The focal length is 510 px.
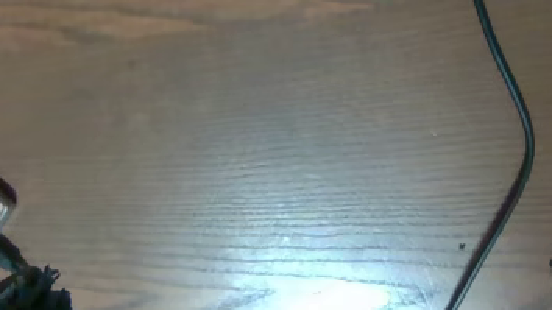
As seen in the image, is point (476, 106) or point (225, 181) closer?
point (476, 106)

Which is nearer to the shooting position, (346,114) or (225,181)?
(346,114)

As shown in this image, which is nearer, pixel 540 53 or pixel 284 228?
pixel 540 53

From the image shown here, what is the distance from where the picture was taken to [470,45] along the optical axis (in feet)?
0.96

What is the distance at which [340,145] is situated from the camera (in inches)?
12.52

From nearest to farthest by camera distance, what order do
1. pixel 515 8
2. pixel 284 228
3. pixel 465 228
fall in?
pixel 515 8 < pixel 465 228 < pixel 284 228

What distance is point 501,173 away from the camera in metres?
0.30

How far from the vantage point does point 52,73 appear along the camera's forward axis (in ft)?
1.14

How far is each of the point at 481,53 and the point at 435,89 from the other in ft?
0.11

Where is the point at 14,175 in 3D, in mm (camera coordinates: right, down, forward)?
(-187, 14, 369)

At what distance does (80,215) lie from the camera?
1.195 ft

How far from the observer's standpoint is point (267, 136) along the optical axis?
0.33 m

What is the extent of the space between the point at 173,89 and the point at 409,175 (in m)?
0.16

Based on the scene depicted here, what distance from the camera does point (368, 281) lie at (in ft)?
1.09

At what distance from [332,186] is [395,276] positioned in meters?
0.07

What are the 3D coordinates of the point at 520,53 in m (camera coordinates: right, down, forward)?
(0.142, -0.059, 0.286)

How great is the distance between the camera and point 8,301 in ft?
0.30

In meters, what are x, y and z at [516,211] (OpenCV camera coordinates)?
(0.145, 0.033, 0.304)

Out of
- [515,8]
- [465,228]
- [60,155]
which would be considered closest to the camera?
[515,8]

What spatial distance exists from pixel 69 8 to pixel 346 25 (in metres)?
0.19

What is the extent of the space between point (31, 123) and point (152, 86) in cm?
9.5

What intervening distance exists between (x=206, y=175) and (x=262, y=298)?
9.1 cm

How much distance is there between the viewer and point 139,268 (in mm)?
362
